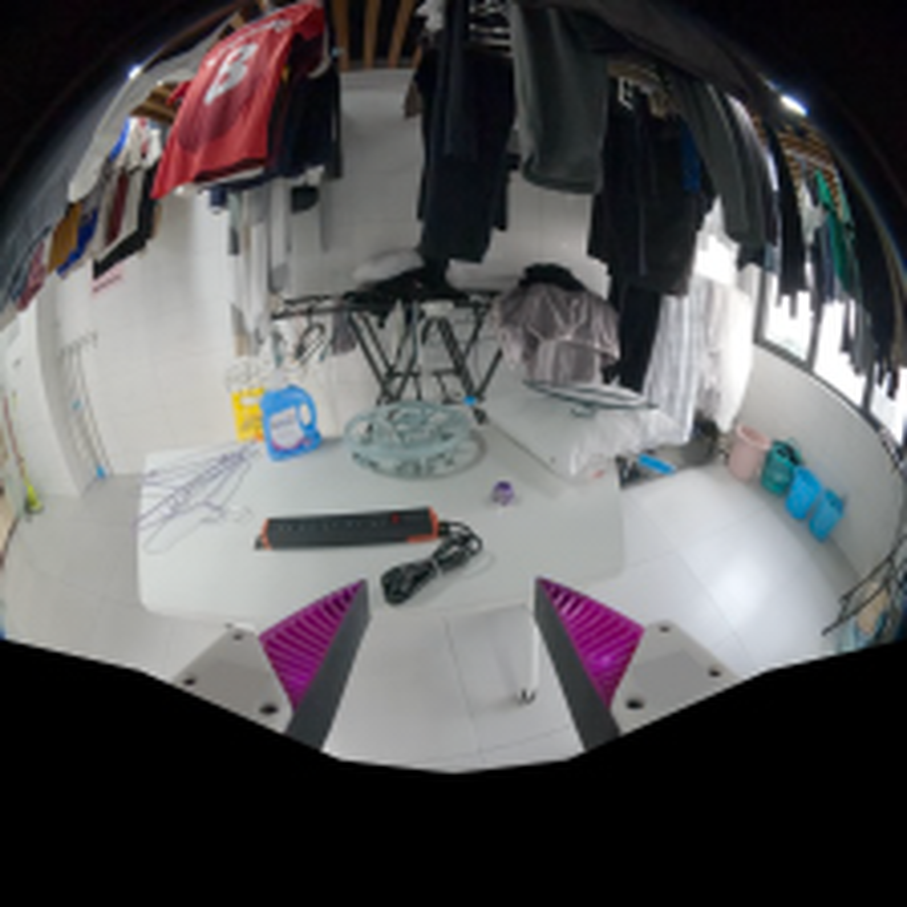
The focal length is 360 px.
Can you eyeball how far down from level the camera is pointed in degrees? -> 30
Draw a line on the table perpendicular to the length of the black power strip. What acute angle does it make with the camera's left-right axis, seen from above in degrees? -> 78
